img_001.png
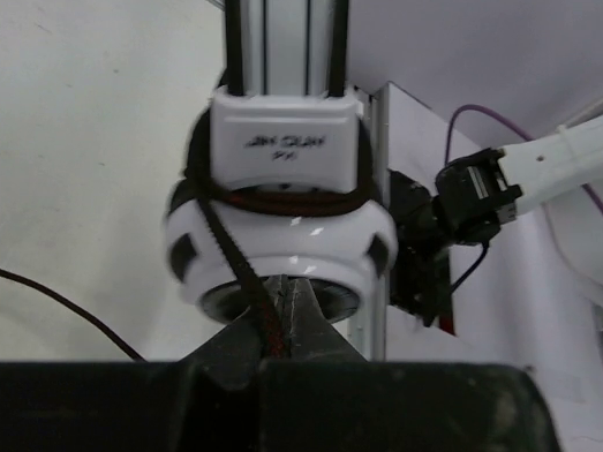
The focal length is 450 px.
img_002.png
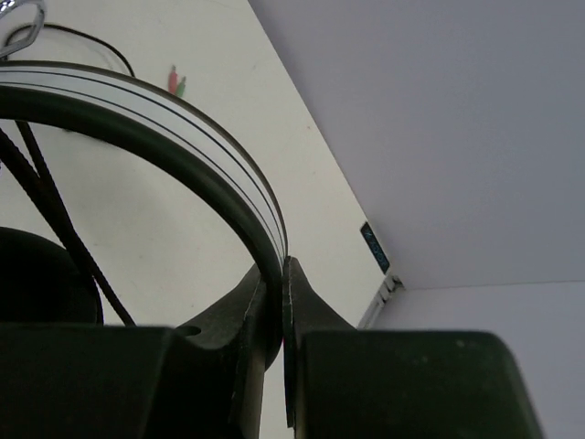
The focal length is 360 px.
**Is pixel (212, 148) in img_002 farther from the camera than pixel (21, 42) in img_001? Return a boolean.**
False

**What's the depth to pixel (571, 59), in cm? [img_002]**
Approx. 40.4 centimetres

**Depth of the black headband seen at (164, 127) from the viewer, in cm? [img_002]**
Approx. 9.6 centimetres

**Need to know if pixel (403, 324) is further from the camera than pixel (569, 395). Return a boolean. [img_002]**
True

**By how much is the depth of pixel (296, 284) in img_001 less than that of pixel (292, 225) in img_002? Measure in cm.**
41.7 centimetres

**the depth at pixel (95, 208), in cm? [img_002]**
Approx. 36.8 centimetres

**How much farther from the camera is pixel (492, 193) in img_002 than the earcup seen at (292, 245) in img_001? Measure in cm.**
37.8 centimetres

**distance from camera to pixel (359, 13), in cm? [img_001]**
Approx. 64.3 centimetres

